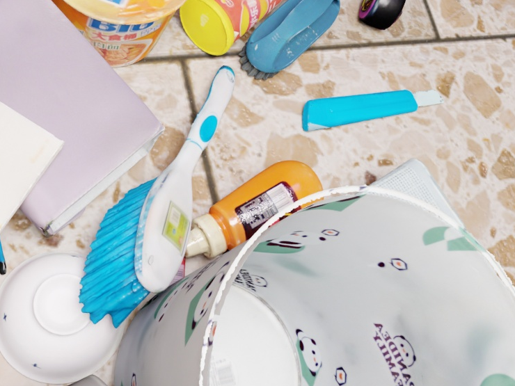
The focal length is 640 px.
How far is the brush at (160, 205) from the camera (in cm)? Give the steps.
Edge pixels: (230, 67), (112, 324)
Physical span across the line of sight ≈ 26.5 cm
Apparent span = √((230 - 112)² + (324 - 67)²) = 283 px
Distance from the camera = focal length × physical span / apparent span = 640 × 26.5 / 283 = 59.9 cm
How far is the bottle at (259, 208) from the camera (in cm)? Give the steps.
Edge pixels: (186, 252), (311, 168)
Physical span across the line of sight ≈ 14.4 cm
Apparent span = √((311 - 186)² + (252 - 168)²) = 151 px
Distance from the camera = focal length × physical span / apparent span = 640 × 14.4 / 151 = 61.0 cm
